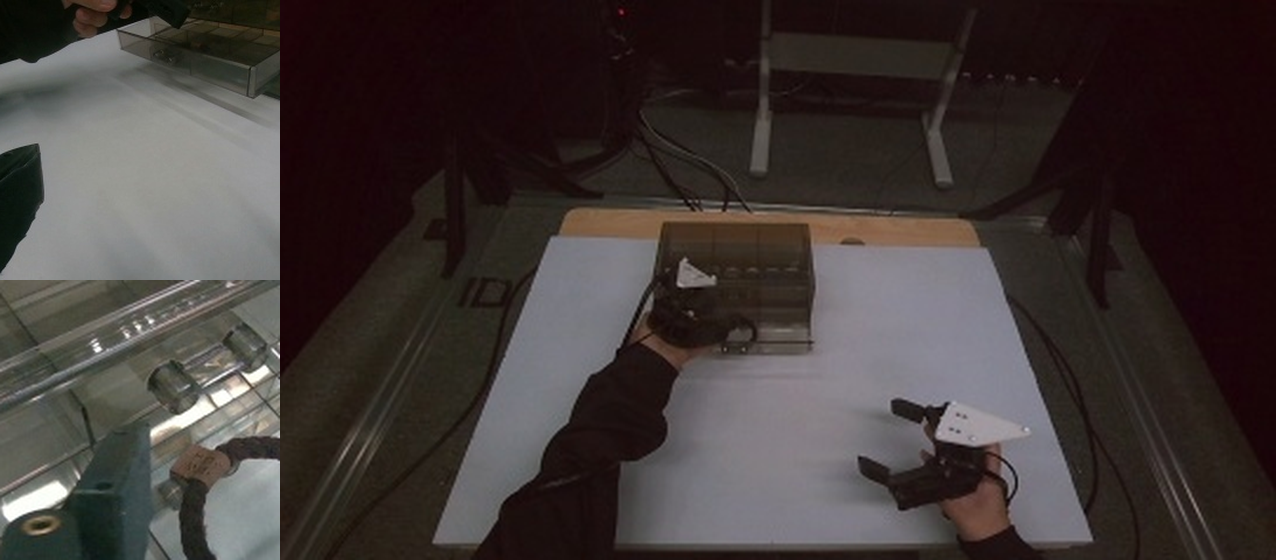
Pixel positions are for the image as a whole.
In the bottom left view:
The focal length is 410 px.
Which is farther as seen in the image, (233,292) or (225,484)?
(225,484)

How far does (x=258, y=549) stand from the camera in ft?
0.556

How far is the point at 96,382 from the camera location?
0.099 meters

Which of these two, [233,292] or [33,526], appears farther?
[233,292]

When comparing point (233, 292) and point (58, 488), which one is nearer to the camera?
point (233, 292)

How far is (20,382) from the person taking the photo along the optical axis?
91 millimetres

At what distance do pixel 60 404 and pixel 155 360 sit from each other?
2.6 centimetres

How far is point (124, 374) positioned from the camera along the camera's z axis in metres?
0.103

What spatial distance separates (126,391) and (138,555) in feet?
0.139

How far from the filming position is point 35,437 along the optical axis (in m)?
0.206

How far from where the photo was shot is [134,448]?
0.301 ft

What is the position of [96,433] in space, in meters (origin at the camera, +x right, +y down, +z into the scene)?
(-0.010, 0.003, 0.101)

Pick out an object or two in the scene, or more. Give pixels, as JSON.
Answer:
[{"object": "braided bracelet", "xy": [252, 520]}]

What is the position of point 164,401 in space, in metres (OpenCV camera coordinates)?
(0.007, -0.005, 0.110)

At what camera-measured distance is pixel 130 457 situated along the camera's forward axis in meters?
0.086

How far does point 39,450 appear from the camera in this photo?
7.96 inches
